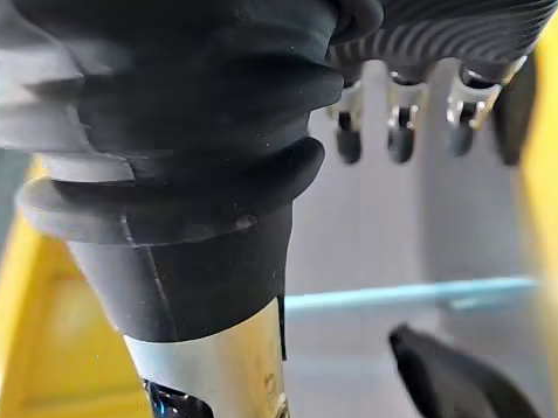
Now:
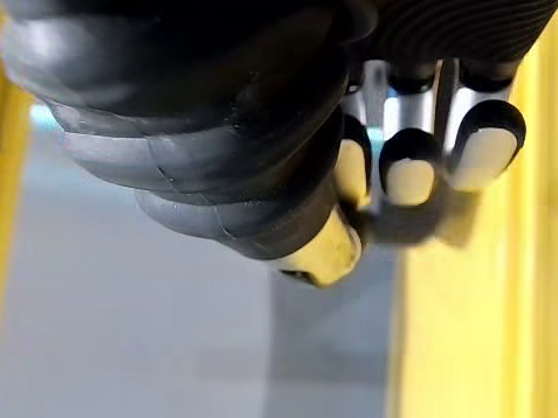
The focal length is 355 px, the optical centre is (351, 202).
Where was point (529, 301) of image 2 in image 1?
out of view
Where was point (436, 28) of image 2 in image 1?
on the gripper
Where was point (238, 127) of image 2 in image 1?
on the gripper
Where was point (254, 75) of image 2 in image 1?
on the gripper
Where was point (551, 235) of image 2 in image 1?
out of view
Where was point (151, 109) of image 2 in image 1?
on the gripper
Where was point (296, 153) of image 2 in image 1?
on the gripper
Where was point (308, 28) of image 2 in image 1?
on the gripper
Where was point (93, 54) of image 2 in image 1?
on the gripper
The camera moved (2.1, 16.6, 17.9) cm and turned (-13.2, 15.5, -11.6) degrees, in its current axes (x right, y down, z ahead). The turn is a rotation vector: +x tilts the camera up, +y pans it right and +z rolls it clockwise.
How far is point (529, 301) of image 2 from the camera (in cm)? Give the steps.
In image 1: out of view, so can't triangulate
Depth ≈ 15.2 cm
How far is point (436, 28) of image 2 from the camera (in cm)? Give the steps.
In image 1: it moves with the camera, so can't triangulate
Depth ≈ 8.3 cm
